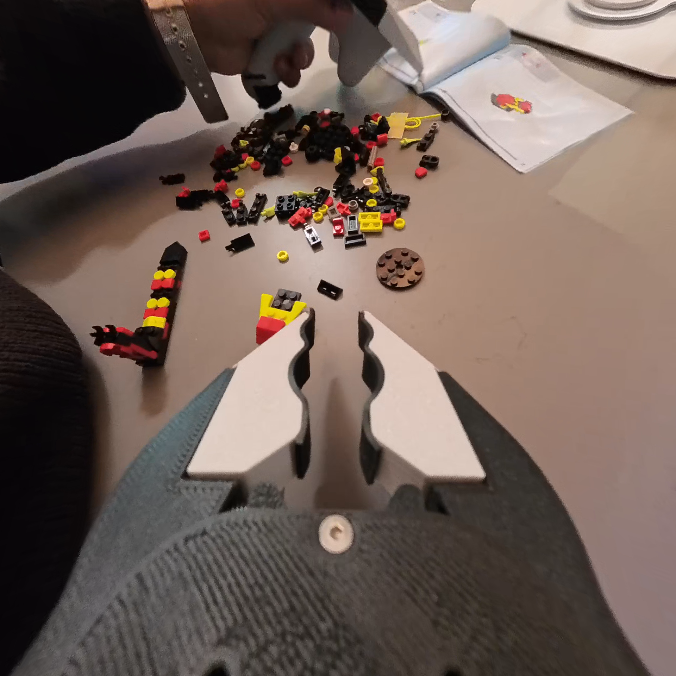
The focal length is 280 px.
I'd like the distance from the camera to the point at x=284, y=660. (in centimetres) approx. 3.7 cm
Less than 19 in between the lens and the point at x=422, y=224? yes
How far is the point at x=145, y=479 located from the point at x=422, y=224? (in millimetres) approx. 212 mm
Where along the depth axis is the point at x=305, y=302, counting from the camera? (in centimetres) approx. 19.6 cm
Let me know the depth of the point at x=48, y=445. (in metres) approx. 0.146 m
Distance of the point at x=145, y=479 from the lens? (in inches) approx. 2.4 in
